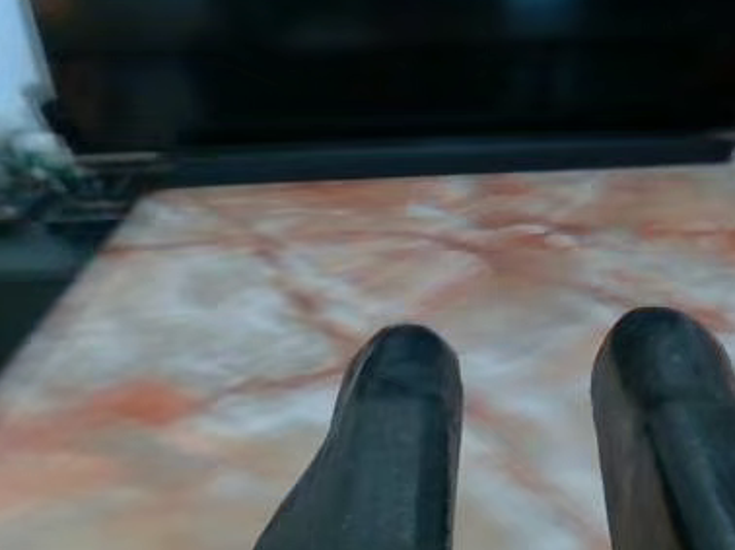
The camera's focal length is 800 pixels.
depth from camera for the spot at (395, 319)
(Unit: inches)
20.1 inches

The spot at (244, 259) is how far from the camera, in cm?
61.9 centimeters

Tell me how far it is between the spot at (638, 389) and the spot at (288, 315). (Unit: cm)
45.6 centimeters

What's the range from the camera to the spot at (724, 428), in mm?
70 millimeters

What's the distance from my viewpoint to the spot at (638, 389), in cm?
8.0 centimeters

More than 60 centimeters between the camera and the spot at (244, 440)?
no

